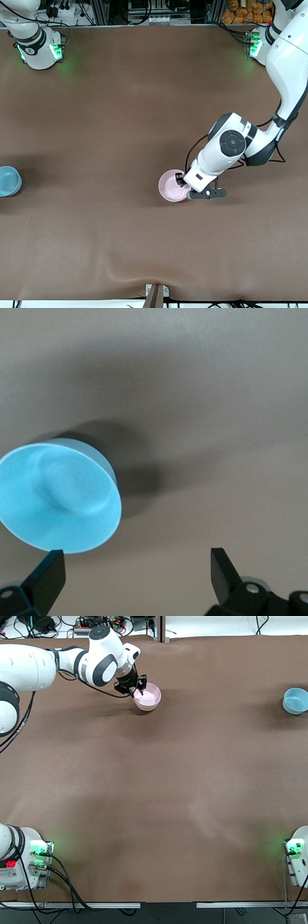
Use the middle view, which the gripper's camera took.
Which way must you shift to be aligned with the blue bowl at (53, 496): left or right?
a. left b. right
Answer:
a
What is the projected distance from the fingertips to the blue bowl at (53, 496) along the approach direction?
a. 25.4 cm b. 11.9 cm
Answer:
b
